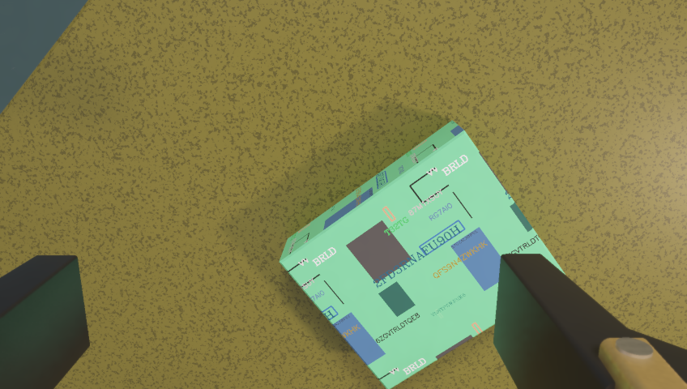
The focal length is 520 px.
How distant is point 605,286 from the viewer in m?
0.23

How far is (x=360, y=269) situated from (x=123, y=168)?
0.11 meters

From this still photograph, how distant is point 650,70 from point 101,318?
261mm

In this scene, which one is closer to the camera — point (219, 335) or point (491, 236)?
point (491, 236)

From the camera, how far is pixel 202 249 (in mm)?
234

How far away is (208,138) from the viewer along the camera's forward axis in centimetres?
22.0

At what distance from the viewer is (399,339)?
0.699ft

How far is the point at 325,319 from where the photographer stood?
242 mm

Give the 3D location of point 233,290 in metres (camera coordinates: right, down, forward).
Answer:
(-0.050, 0.044, 0.239)

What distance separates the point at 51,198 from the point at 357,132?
0.14 metres

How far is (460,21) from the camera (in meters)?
0.20

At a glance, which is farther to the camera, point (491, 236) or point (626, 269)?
point (626, 269)

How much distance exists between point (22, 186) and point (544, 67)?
22.6 cm

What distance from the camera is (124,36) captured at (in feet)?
0.69

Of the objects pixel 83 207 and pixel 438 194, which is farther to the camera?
pixel 83 207

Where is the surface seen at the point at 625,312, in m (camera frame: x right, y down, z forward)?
(0.127, 0.053, 0.236)

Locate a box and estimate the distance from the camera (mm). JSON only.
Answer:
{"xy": [413, 255], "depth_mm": 203}

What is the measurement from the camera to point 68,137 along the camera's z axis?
0.726 feet
